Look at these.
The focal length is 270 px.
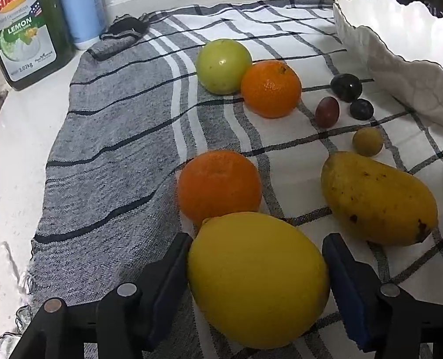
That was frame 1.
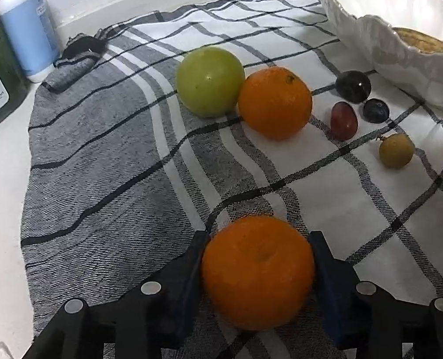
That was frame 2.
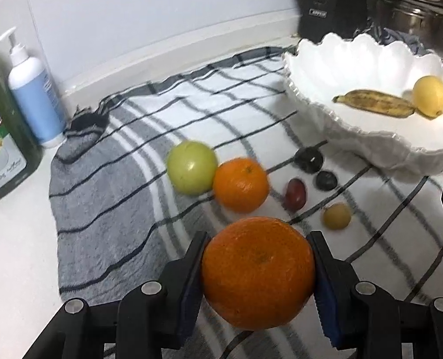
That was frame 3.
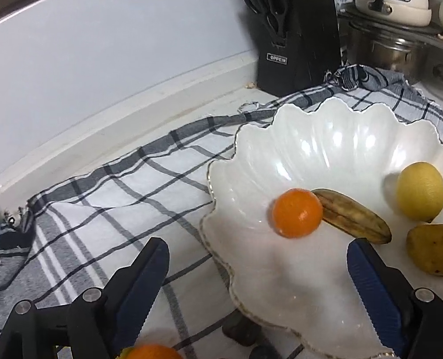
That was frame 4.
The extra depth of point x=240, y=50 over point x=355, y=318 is 28.0 centimeters.
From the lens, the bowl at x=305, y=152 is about 29.3 centimeters away.
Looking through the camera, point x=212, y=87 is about 44.6 centimeters away.
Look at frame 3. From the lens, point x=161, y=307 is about 7.3 centimeters away.
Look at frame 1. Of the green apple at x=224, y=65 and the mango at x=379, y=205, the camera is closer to the mango.
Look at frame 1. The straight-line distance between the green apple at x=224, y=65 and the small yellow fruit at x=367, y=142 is 12.5 centimeters.
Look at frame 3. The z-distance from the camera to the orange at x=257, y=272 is 8.6 centimeters.
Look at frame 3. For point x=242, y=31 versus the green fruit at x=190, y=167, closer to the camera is the green fruit at x=190, y=167.
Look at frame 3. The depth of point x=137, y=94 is 39.9 centimeters.
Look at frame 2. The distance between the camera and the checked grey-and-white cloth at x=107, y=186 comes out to 16.4 centimeters.
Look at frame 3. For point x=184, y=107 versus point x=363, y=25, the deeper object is point x=363, y=25.
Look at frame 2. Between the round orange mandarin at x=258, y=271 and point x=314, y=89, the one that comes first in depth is the round orange mandarin at x=258, y=271.
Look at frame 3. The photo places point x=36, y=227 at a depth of 25.5 centimeters.
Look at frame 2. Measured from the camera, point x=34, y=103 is 21.9 centimeters away.
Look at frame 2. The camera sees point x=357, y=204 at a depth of 13.8 centimeters.
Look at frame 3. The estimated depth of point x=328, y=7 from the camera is 42.5 centimeters.
